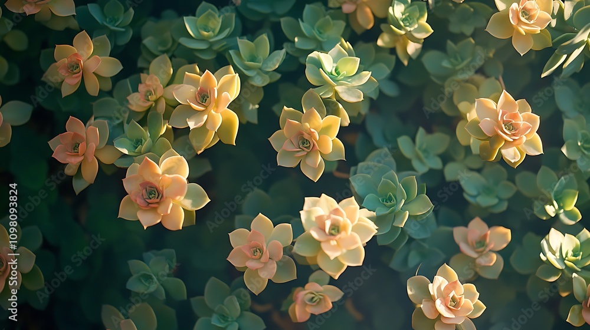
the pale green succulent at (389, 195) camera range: 44 cm
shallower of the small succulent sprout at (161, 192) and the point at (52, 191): The small succulent sprout at (161, 192)
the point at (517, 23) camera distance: 45 cm
